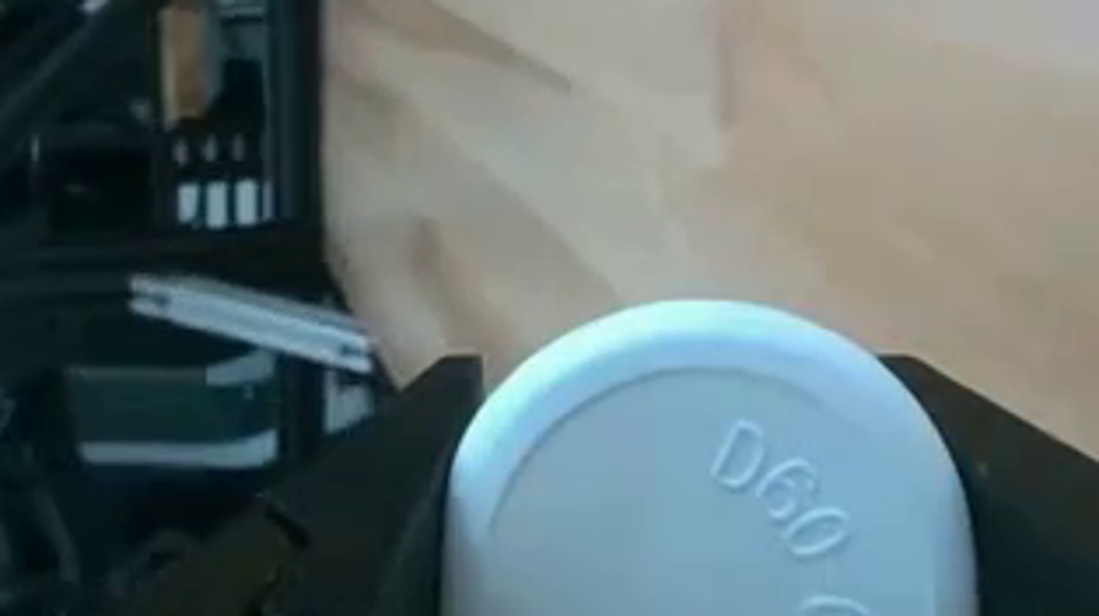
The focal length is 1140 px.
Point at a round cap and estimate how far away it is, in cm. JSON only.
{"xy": [712, 579], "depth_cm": 8.0}
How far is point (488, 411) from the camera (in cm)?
8.5
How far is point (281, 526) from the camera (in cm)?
7.2
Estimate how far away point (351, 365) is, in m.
0.59
